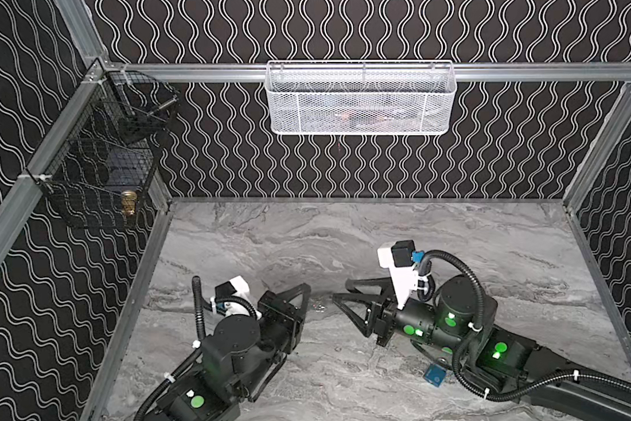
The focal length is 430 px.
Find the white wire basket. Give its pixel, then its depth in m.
(358, 98), 0.615 m
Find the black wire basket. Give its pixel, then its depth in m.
(99, 172), 0.943 m
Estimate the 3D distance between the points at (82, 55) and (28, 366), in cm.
62.5
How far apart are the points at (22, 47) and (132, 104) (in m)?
0.291
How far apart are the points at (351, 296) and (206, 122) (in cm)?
68.4
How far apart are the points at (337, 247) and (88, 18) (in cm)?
72.5
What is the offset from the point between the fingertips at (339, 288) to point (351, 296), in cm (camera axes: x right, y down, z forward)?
1.8, 0.8, -4.1
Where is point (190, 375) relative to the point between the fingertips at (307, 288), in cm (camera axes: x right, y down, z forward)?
-14.3, 10.2, -15.0
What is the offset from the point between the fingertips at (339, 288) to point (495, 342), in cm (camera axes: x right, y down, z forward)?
21.1, 6.5, -8.8
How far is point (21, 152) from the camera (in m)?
0.721
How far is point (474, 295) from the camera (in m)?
0.483
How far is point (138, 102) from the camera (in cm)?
101.3
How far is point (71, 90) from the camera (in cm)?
86.3
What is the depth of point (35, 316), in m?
0.747
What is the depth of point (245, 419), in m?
0.866
